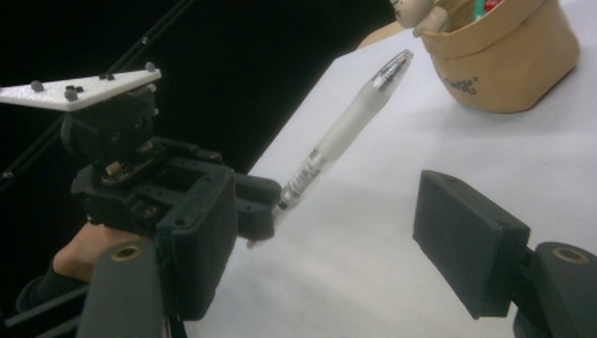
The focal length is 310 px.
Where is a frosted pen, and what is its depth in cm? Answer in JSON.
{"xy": [372, 97], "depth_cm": 11.8}
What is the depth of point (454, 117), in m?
0.257
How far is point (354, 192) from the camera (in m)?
0.290
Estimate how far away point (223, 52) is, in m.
1.235
